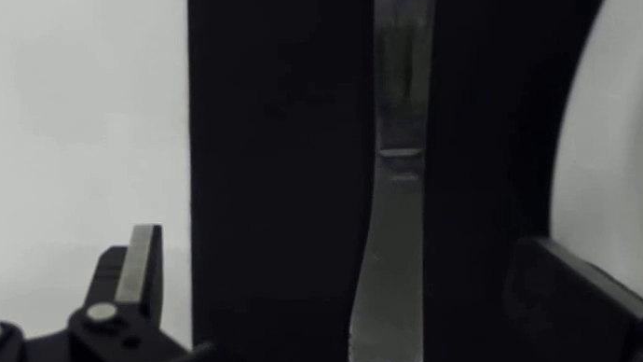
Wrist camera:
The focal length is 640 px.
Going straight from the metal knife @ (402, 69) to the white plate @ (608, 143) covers 0.050 meters.
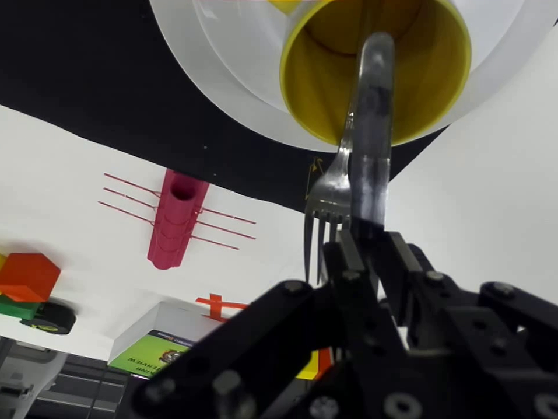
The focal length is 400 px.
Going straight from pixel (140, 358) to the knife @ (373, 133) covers 0.731 meters.
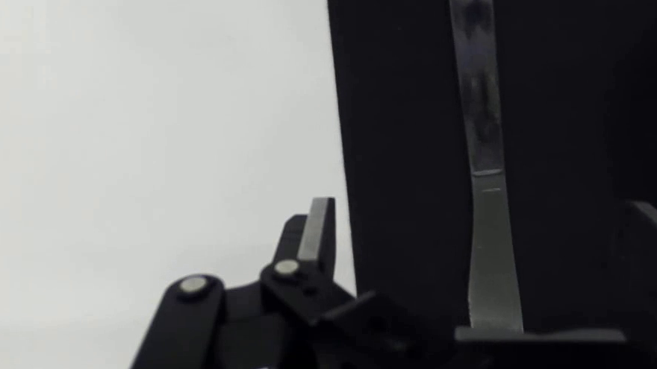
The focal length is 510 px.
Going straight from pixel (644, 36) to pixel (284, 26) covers 0.131 meters.
